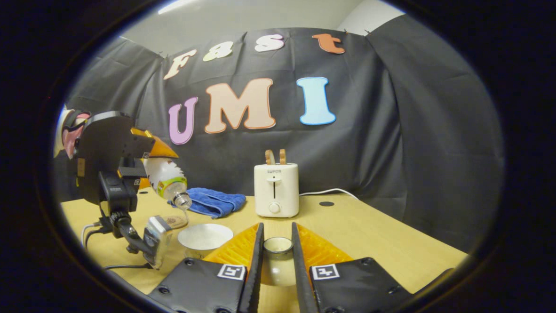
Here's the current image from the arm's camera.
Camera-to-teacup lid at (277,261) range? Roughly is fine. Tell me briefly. Maybe 97 mm.
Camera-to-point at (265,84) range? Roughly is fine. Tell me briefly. Maybe 764 mm.
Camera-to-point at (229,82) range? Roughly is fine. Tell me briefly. Maybe 784 mm.
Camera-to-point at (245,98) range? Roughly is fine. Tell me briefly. Maybe 774 mm.
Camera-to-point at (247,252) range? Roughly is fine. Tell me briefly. Maybe 85 mm.
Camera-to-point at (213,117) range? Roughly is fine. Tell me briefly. Maybe 793 mm.
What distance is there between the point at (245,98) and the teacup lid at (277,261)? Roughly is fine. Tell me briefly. Around 844 mm, point to point.
